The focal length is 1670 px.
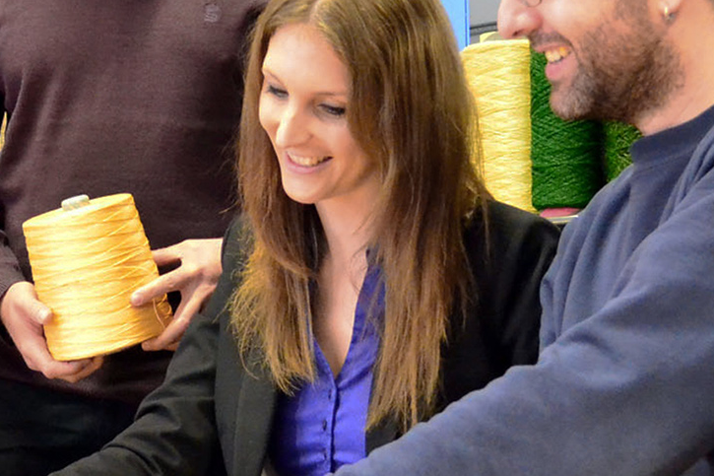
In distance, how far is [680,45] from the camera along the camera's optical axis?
1.59 meters

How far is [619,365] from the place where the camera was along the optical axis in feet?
4.20

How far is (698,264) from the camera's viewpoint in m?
1.32

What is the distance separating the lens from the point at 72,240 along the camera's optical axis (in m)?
1.93

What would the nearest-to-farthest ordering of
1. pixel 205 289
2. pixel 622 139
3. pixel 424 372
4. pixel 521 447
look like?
pixel 521 447 < pixel 424 372 < pixel 205 289 < pixel 622 139

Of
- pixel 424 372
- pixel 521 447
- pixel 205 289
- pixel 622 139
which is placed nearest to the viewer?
pixel 521 447

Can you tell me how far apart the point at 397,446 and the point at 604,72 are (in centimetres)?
50

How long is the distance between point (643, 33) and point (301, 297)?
1.61ft

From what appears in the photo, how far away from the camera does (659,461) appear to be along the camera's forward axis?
1.29 metres

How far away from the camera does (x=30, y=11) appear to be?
2.28 meters

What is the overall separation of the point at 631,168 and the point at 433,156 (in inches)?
12.8

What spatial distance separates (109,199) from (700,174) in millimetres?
749

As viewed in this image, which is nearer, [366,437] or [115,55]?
[366,437]

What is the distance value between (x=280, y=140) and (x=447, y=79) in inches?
8.2

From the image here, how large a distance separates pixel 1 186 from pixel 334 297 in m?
0.64

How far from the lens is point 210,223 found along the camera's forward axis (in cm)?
226

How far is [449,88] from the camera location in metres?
1.92

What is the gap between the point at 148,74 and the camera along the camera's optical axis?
224 centimetres

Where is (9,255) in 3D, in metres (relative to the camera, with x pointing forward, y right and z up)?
(2.20, -0.46, -0.02)

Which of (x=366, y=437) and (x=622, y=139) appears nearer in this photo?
(x=366, y=437)

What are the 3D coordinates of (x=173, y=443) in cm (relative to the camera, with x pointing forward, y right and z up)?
(182, -20, -23)

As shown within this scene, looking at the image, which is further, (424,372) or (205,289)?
(205,289)

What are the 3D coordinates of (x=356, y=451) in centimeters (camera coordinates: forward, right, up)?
(178, 0, -22)
